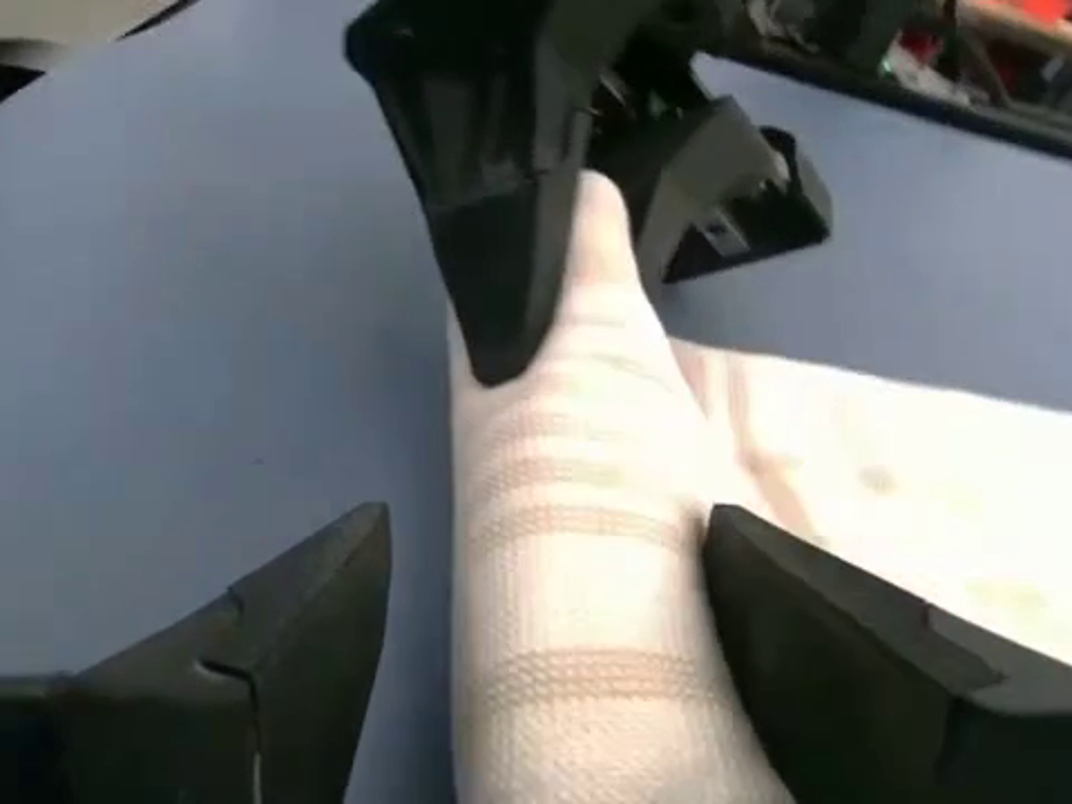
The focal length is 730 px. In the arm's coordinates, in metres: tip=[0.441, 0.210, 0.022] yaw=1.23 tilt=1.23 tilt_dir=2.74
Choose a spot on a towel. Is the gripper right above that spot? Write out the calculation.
Towel: pixel (584, 557)
Going straight down, the gripper lands at: (553, 528)
Gap right in the image ~ 0.002 m
Gap up in the image ~ -0.011 m
Image right, in the arm's axes = (cos(yaw), sin(yaw)) = (cos(1.23), sin(1.23)) = (0.334, 0.942)
Image up, in the arm's axes = (-sin(yaw), cos(yaw)) = (-0.942, 0.334)
Move = gap right * image right + gap up * image up = 0.002 * (0.334, 0.942) + (-0.011) * (-0.942, 0.334) = (0.011, -0.002) m
New position = tip + move = (0.441, 0.210) + (0.011, -0.002) = (0.452, 0.208) m
Length of the move = sqrt(0.011**2 + (-0.002)**2) = 0.011 m
Lined up (within 0.02 m)? 0.011 < 0.02, so yes
